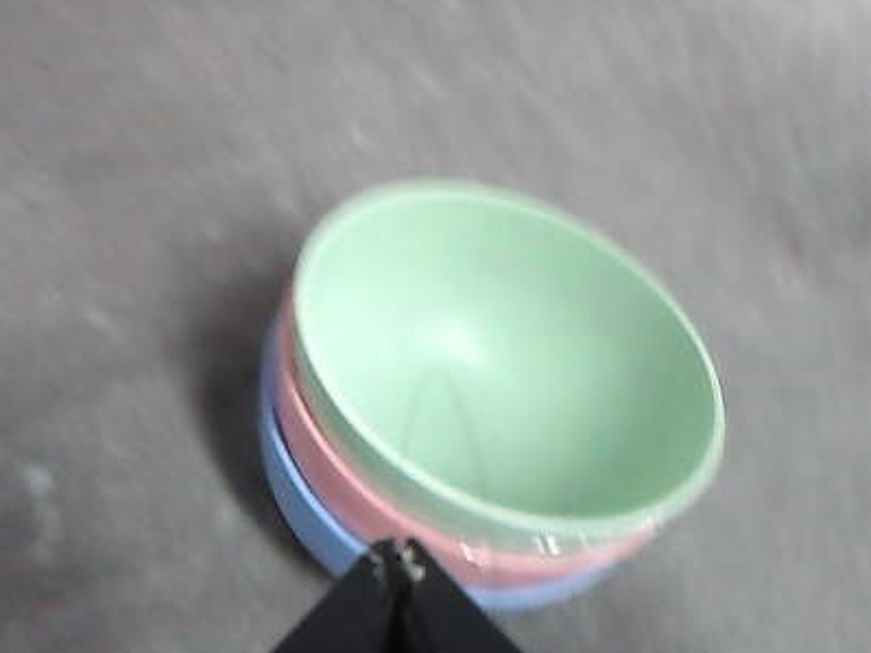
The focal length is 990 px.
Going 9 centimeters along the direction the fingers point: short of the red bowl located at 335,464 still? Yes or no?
yes
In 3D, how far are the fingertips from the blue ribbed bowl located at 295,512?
From the fingertips, the distance to the blue ribbed bowl located at 295,512 comes to 20.3 centimeters.
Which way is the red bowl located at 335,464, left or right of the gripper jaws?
With the gripper as reference, the red bowl located at 335,464 sits to the left.
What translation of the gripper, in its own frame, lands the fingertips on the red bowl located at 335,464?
Using the gripper's own axes, the move from the fingertips to the red bowl located at 335,464 is 1.9 centimeters left, 6.1 centimeters down and 15.9 centimeters forward.
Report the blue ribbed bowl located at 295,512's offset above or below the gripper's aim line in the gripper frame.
The up/down move of the end effector in its own frame that lines it up with the blue ribbed bowl located at 295,512 is 8.8 centimeters down.
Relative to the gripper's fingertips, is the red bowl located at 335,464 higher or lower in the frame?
In the frame, the red bowl located at 335,464 appears higher than the gripper's fingertips.
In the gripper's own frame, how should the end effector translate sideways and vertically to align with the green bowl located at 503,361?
To center the green bowl located at 503,361 on the tool axis, the gripper moves 4.5 centimeters right and 6.9 centimeters down.
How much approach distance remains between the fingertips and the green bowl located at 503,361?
The gripper's remaining advance to be level with the green bowl located at 503,361 is 27.5 centimeters.
